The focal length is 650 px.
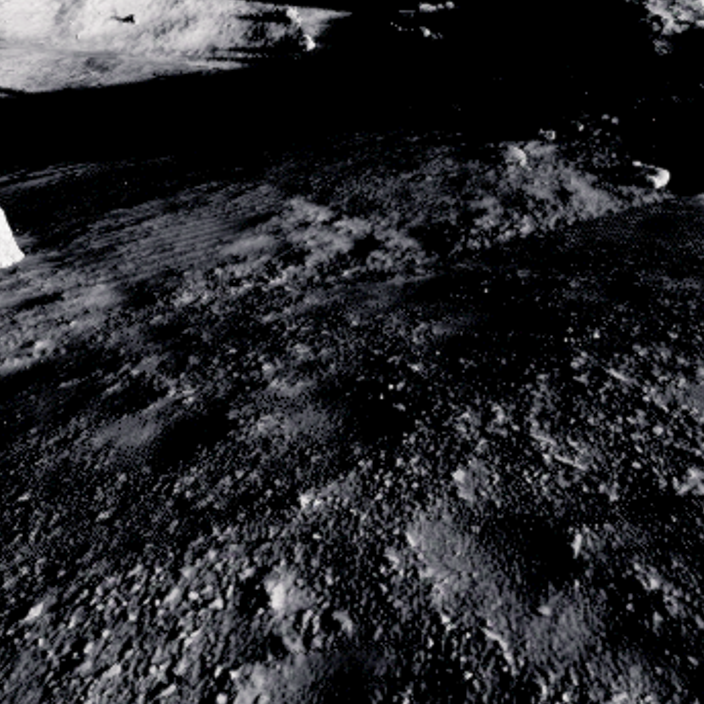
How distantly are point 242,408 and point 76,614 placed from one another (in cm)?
178

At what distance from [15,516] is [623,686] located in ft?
8.70

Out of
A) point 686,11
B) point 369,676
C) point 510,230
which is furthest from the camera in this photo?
point 686,11

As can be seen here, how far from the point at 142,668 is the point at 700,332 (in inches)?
162

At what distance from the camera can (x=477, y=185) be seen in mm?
11461

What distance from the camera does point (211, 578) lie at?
2534 mm

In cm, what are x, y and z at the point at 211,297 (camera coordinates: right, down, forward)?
(-144, -56, 699)

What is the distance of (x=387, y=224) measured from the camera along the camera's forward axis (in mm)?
9998

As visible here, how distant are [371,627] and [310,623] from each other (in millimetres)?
218

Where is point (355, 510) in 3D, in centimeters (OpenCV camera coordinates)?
(2, 70, 287)

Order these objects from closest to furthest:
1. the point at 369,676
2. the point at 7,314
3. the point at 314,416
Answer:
the point at 369,676
the point at 314,416
the point at 7,314

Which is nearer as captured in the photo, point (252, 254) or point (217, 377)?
point (217, 377)

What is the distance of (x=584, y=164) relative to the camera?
1270cm

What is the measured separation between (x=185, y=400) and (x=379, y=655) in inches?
98.8

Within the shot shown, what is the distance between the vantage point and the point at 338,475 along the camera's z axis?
10.3 ft

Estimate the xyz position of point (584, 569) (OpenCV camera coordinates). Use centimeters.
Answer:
(89, 83, 242)

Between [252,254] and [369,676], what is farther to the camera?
[252,254]

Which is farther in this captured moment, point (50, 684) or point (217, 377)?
point (217, 377)

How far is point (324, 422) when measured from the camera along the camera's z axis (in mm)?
3722

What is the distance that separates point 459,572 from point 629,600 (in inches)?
24.4

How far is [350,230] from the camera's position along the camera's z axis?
964 cm

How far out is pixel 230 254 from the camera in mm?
8352

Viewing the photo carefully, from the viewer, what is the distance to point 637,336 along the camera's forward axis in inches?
180
